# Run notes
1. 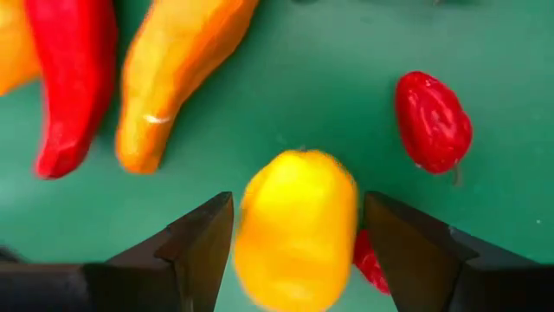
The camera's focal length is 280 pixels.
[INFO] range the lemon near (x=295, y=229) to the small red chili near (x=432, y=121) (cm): 6.4
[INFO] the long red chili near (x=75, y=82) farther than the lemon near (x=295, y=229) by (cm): 3.3
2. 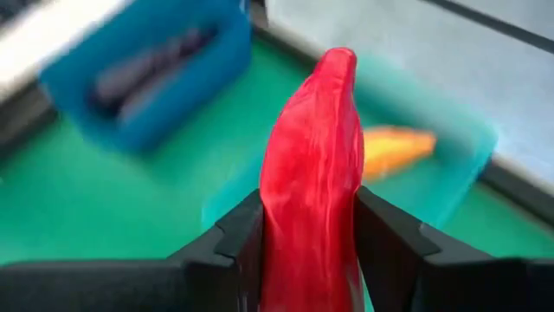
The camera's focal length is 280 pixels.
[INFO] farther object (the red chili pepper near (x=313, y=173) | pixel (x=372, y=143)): pixel (x=372, y=143)
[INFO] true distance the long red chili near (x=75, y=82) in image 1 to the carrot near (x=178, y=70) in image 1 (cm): 5.5
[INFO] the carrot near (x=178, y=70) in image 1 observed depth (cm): 11.2
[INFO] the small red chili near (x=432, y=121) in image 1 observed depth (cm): 10.2
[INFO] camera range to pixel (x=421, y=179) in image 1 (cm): 12.7
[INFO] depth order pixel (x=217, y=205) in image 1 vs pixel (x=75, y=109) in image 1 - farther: pixel (x=75, y=109) in image 1
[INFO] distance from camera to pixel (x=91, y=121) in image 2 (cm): 25.5
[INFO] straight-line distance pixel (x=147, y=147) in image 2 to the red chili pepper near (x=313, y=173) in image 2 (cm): 25.4
